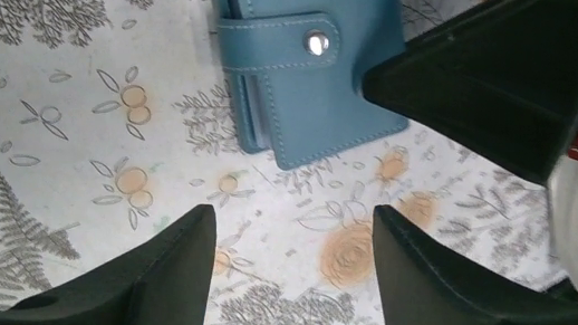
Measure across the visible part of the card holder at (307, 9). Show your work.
Physical span ≈ 8.0 cm
Edge pixels: (217, 38), (401, 20)
Span in the image = √((401 − 217)² + (38 − 20)²) = 185 px
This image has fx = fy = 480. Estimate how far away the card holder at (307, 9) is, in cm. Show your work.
Depth = focal length × physical span ÷ span in the image = 480 × 8.0 ÷ 185 = 20.8 cm
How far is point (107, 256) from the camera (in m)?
0.212
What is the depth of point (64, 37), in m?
0.177
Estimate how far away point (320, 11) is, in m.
0.194
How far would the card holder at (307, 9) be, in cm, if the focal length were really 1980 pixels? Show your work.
Depth = focal length × physical span ÷ span in the image = 1980 × 8.0 ÷ 185 = 85.6 cm
